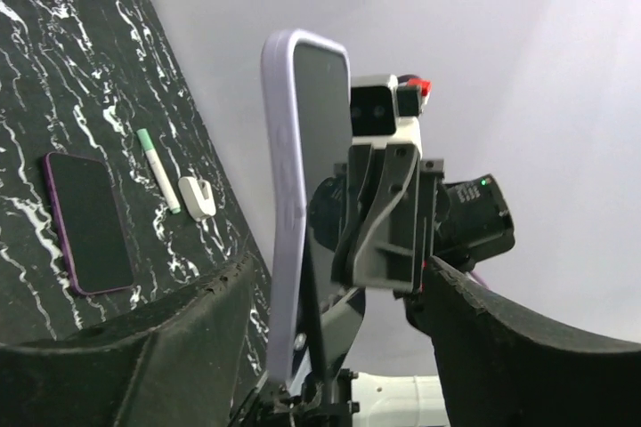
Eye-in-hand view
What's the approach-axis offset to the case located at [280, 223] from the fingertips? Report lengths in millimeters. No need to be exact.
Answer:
9
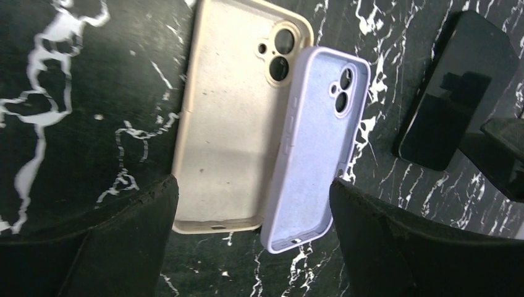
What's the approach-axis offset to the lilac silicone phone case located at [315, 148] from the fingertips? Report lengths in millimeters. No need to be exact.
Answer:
50
